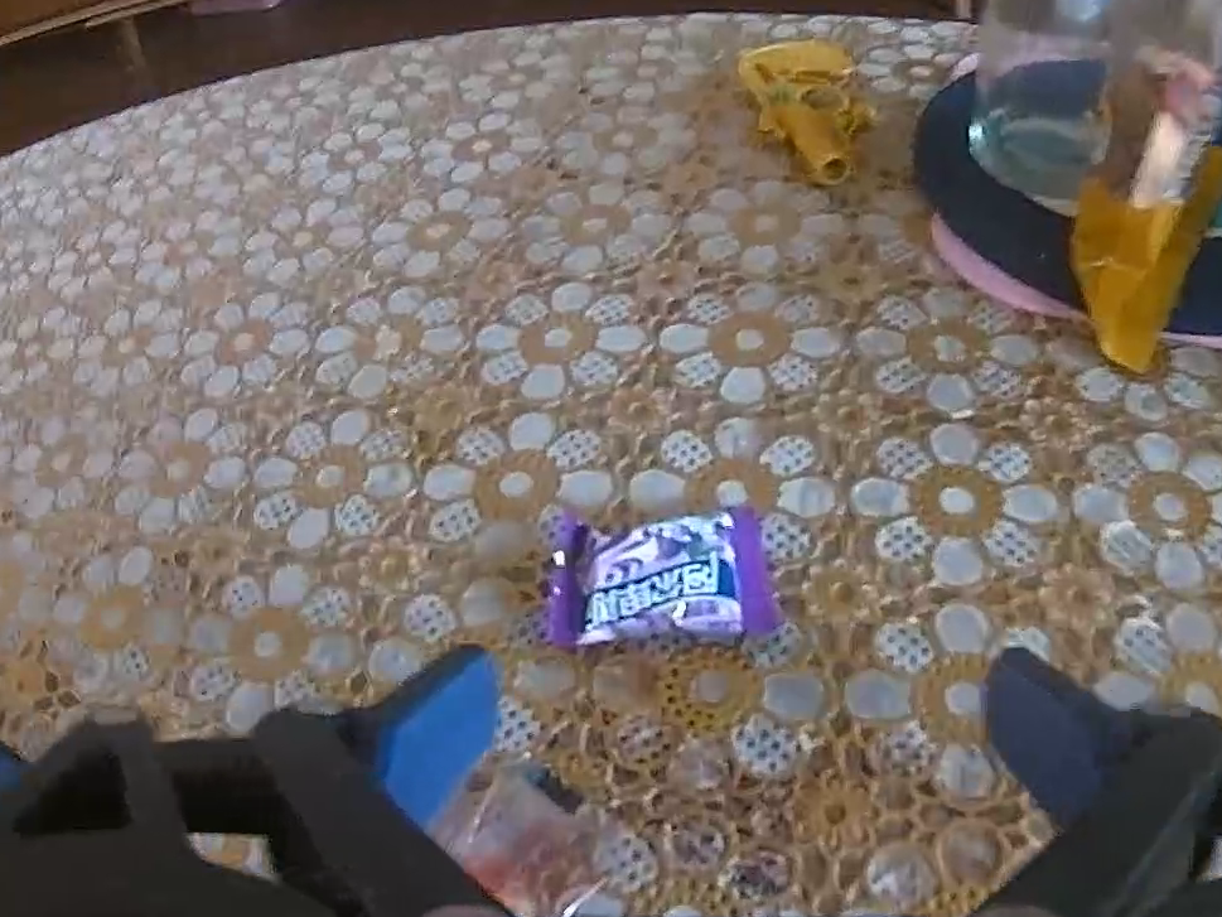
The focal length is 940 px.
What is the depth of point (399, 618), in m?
0.19
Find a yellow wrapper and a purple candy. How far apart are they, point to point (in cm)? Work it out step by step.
Yellow wrapper: at (805, 106), depth: about 28.1 cm
Purple candy: at (661, 580), depth: about 17.9 cm
Gap across the image: about 13.6 cm
Depth gap = 28.1 - 17.9 = 10.2 cm
Total distance = sqrt(gap across the image^2 + depth gap^2) = sqrt(13.6^2 + 10.2^2) = 17.0 cm
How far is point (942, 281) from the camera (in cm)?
24.2
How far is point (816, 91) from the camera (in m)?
0.30
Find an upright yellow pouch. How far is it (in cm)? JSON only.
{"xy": [1181, 86], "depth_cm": 17.6}
